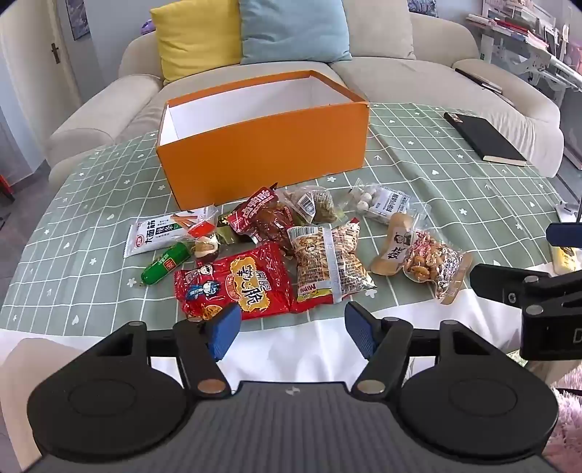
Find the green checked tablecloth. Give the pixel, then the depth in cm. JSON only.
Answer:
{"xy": [455, 182], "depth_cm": 38.5}

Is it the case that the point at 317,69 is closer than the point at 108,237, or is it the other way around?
the point at 108,237

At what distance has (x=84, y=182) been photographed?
0.476m

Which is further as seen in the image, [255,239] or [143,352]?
[255,239]

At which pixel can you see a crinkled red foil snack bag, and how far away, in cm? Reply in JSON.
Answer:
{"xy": [236, 286], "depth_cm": 26.1}

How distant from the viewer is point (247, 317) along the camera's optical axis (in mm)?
246

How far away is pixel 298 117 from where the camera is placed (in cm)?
31.1

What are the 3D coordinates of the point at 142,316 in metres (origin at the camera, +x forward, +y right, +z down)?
(0.266, -0.169, 0.083)

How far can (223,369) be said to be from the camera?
22.9cm

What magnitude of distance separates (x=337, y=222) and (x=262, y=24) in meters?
0.954

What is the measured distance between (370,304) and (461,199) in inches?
9.49

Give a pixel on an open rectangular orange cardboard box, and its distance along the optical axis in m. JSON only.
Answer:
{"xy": [266, 149], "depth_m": 0.332}

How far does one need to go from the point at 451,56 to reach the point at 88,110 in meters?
1.689

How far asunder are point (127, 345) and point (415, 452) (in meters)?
0.090

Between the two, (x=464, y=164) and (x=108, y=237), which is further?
(x=464, y=164)

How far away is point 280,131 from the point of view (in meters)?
0.320

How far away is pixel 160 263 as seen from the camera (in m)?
0.290

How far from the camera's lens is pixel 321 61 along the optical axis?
886 millimetres

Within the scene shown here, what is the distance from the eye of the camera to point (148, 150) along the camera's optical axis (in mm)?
516

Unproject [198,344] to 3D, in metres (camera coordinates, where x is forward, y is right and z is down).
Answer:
(0.078, -0.030, 0.032)
